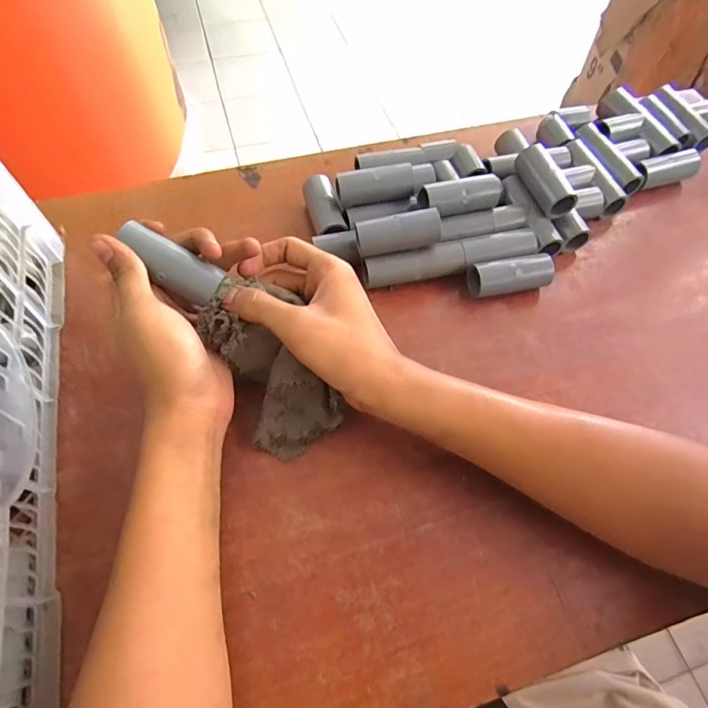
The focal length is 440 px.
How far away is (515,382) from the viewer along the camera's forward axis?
0.355 meters

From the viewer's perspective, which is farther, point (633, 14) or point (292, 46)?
point (292, 46)

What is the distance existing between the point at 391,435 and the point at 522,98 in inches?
71.04

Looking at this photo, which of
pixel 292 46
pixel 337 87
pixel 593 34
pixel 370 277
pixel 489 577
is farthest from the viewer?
pixel 292 46

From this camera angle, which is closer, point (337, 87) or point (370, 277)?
point (370, 277)

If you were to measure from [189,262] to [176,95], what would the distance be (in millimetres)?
842

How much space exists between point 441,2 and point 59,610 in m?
2.276

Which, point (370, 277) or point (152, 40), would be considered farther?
point (152, 40)

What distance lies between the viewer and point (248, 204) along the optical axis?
43.9 centimetres

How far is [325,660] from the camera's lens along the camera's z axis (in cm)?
26.2

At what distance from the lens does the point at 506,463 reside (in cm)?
27.5

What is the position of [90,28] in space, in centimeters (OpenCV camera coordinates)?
(-44.3, -54.7, 74.3)

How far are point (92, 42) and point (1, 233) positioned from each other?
0.644 m

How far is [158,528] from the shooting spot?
9.29 inches

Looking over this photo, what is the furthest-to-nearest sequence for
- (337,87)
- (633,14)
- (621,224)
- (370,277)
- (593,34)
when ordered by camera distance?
(337,87), (593,34), (633,14), (621,224), (370,277)

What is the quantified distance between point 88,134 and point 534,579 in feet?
3.122

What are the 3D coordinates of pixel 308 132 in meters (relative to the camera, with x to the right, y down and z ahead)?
(-0.164, -0.798, 1.595)

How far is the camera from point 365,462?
31.8 cm

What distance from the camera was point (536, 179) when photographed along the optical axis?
408 mm

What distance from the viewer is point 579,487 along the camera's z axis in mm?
260

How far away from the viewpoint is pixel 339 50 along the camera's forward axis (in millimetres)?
1887

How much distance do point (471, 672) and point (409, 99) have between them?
5.993 ft

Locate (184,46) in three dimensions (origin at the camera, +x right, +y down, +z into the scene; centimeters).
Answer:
(-72.1, -130.6, 188.1)
